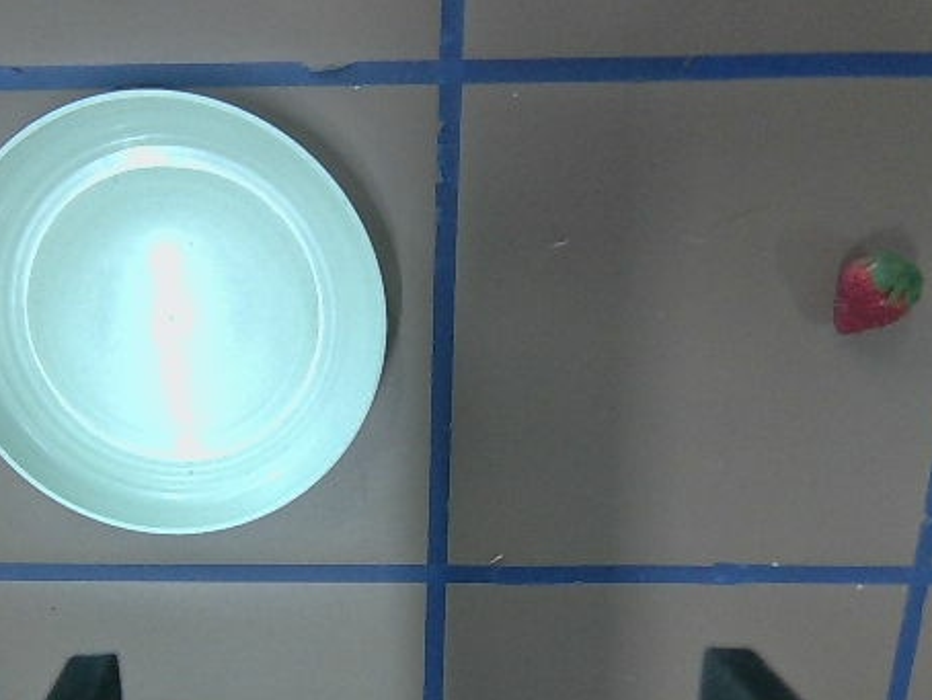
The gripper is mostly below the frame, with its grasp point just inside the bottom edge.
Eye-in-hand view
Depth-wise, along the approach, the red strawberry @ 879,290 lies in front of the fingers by 26.6 centimeters.
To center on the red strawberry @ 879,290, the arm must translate right.
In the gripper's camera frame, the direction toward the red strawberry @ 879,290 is up.
